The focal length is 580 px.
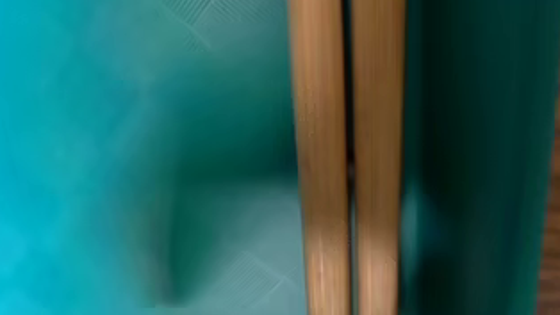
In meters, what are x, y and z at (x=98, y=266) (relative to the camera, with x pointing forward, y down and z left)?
(0.106, 0.020, 0.034)

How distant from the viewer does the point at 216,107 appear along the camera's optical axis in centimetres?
9.0

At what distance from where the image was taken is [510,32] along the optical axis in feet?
0.253

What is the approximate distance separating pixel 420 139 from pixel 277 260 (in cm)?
3.2

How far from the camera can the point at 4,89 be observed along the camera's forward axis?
0.095 m

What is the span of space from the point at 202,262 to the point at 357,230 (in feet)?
0.099

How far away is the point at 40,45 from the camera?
0.090 meters

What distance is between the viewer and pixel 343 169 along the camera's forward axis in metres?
0.086

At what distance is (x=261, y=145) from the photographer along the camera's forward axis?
0.301 feet

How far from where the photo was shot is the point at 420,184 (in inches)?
3.58

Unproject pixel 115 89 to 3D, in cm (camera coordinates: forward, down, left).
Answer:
(9.1, -1.1, 2.6)

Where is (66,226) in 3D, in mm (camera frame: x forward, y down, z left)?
(104, 13, 39)

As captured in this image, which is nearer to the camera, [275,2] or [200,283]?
[275,2]

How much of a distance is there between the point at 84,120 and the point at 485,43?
0.062 metres

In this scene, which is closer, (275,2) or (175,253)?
(275,2)

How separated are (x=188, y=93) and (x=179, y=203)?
0.79 inches

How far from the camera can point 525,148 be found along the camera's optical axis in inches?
3.24

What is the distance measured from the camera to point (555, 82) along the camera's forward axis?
0.260ft

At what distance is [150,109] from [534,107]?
5.7 cm

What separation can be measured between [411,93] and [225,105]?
28 millimetres

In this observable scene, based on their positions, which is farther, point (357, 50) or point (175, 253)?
point (175, 253)
